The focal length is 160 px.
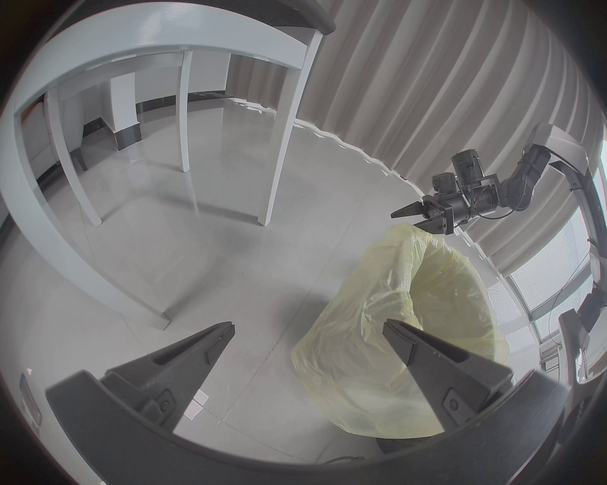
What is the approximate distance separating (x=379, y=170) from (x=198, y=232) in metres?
1.203

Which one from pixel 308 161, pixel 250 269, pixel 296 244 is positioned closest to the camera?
pixel 250 269

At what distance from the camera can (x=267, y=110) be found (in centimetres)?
125.4

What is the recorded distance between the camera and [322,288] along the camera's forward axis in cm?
38.3

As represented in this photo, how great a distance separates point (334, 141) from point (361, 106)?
34.6 centimetres

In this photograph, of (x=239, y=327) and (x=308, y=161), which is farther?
(x=308, y=161)

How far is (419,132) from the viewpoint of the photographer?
34.41 inches

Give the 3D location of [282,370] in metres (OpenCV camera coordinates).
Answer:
(-0.039, 0.233, 0.253)

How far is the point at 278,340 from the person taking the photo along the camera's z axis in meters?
0.286

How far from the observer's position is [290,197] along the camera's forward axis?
0.551 meters

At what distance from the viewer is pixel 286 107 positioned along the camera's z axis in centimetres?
22.4

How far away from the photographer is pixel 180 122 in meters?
0.338

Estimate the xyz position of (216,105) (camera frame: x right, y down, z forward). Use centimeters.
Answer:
(-78.7, -123.7, 107.8)

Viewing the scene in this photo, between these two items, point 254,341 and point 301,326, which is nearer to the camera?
point 254,341

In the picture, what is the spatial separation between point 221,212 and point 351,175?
0.698 metres

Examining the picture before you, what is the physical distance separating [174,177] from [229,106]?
126.4 cm

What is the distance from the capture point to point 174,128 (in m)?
0.648

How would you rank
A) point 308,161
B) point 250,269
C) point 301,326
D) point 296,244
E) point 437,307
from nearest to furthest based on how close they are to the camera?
point 437,307
point 301,326
point 250,269
point 296,244
point 308,161

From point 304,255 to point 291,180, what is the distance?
0.343 meters

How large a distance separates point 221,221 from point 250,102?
1.634 meters

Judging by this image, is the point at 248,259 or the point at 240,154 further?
the point at 240,154

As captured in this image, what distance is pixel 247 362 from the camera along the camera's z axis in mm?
244

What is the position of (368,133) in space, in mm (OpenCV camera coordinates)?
(500, -859, 1074)
